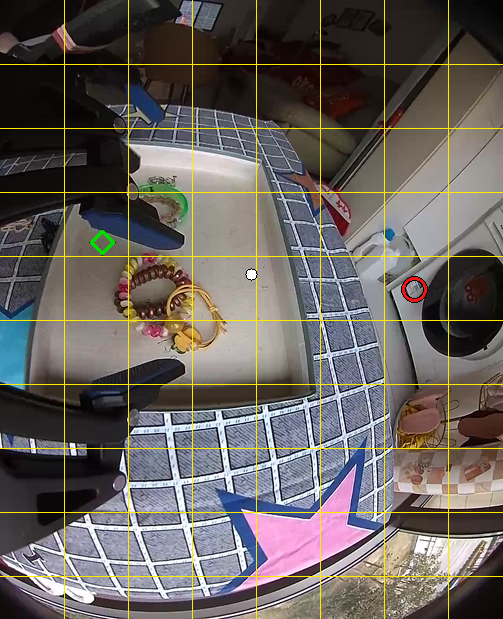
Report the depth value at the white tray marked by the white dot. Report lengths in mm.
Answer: 231
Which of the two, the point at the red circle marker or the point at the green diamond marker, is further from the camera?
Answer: point at the red circle marker
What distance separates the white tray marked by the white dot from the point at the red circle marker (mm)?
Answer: 1193
